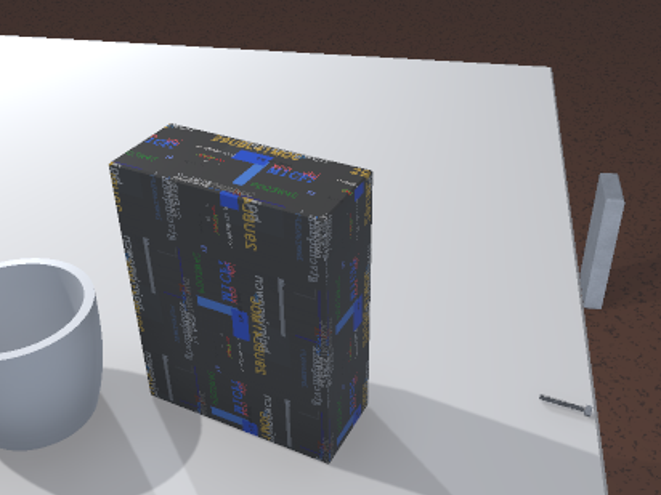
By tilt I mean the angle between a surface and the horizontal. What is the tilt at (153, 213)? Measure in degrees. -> approx. 90°
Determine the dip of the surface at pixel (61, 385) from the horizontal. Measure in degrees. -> approx. 85°
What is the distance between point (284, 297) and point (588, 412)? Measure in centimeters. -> approx. 16 cm
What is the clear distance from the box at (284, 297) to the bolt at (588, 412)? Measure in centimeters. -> approx. 8 cm
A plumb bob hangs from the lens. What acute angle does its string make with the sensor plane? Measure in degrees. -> approx. 34°
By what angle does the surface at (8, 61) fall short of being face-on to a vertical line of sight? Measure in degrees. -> approx. 0°
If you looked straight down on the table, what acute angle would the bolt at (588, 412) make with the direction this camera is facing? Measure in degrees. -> approx. 65°
